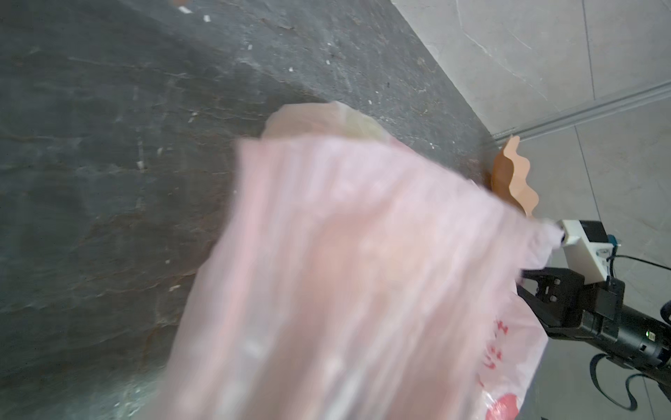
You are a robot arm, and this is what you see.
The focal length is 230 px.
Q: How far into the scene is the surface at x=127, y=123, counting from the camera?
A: 5.3 inches
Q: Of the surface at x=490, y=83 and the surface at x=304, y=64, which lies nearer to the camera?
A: The surface at x=304, y=64
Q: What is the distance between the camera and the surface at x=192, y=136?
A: 6.2 inches
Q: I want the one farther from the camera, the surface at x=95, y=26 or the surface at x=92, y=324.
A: The surface at x=95, y=26
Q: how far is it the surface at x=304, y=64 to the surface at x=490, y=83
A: 22.6 inches
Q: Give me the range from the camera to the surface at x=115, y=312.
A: 4.7 inches
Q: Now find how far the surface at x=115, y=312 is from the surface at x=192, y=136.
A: 4.0 inches
